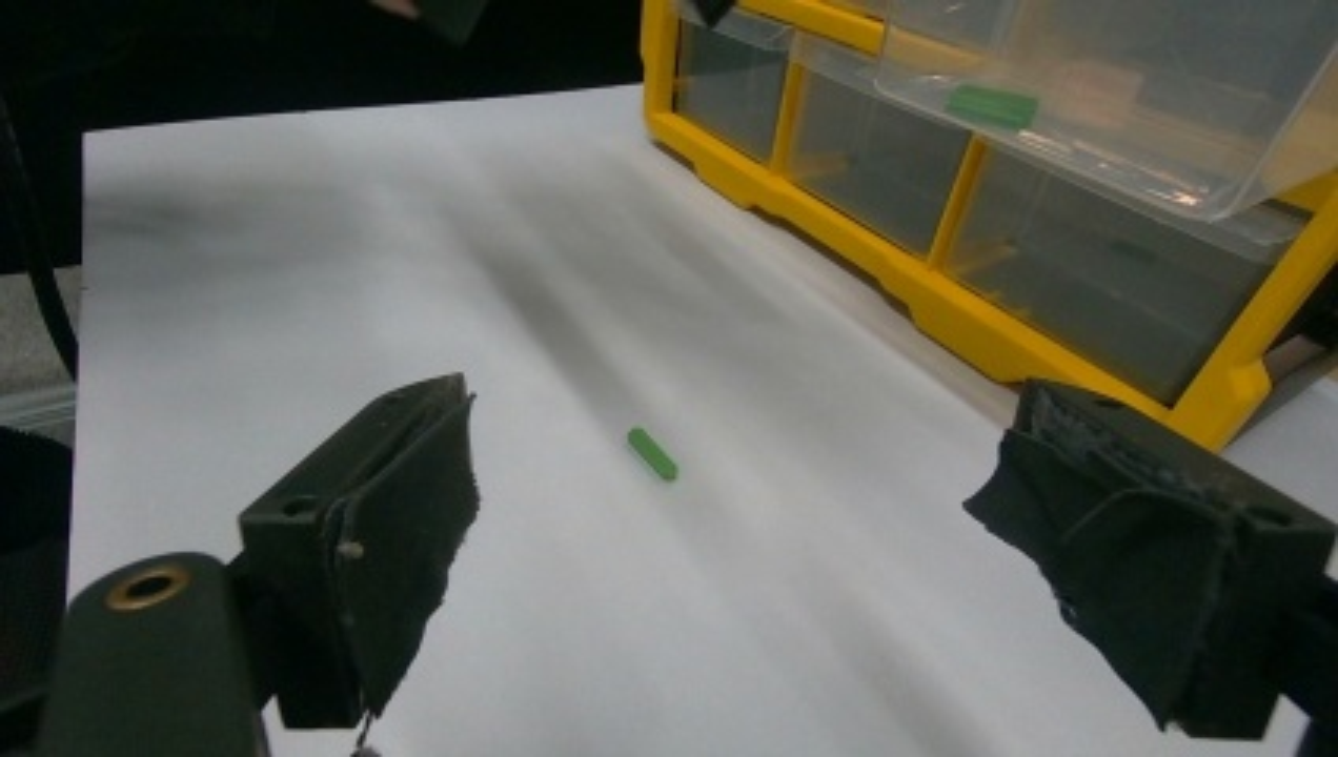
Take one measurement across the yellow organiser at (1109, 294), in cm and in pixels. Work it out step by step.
True size ≈ 39.0 cm
Opposite edges: (645, 80), (1314, 336)
Size in pixels = √((1314 − 645)² + (336 − 80)²) = 716 px
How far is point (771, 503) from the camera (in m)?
0.241
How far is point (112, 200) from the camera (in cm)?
37.5
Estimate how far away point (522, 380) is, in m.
0.282
